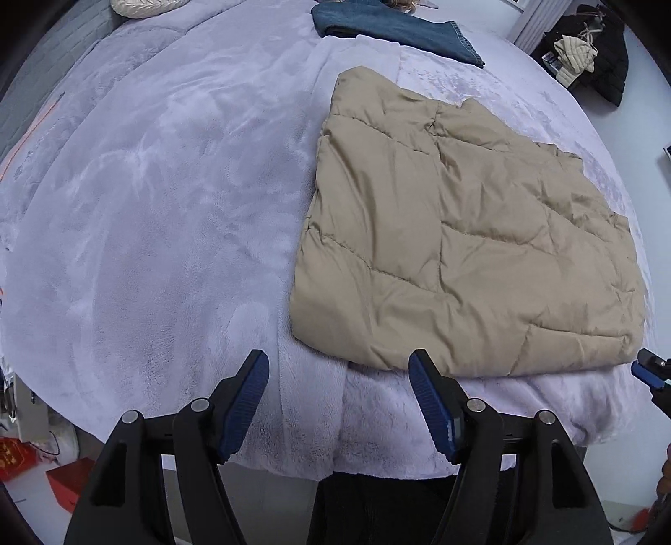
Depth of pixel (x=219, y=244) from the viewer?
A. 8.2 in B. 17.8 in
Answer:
A
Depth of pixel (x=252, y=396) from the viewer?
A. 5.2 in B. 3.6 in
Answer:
B
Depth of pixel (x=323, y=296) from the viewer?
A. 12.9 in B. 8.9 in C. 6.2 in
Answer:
C
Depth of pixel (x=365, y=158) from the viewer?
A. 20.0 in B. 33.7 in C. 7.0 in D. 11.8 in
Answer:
C
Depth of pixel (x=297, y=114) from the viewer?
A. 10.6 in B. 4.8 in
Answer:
A
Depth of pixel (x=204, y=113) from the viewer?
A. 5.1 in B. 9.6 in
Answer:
B
